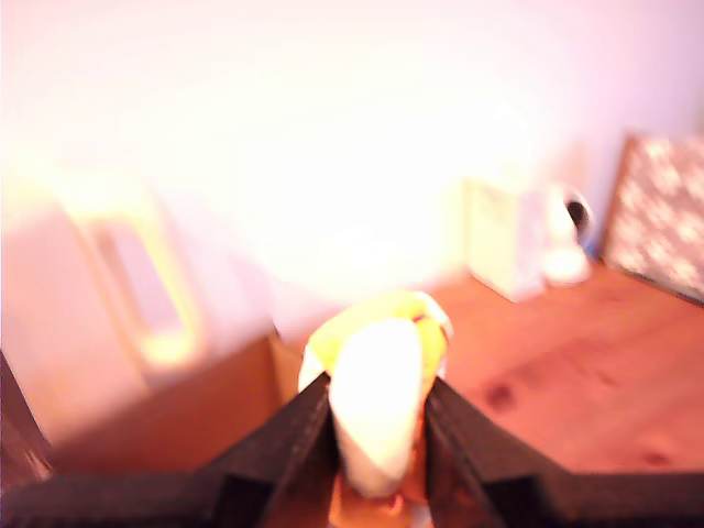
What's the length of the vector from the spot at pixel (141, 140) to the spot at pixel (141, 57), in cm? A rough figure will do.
7
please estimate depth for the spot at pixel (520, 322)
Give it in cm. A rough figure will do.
61
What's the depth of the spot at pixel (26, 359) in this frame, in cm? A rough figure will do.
35
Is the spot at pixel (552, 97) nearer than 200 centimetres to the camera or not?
Yep
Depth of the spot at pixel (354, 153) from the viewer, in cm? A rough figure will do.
56
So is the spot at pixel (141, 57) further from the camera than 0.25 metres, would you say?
Yep
